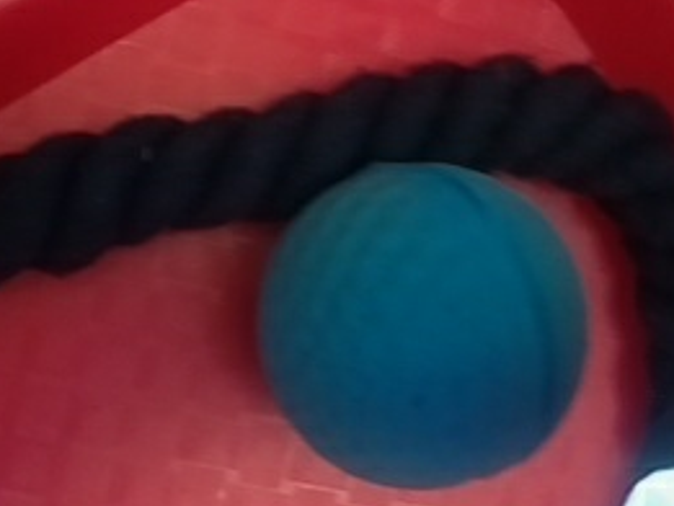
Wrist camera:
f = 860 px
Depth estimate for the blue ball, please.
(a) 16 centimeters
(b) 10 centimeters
b
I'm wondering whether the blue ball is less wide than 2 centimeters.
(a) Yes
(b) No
b
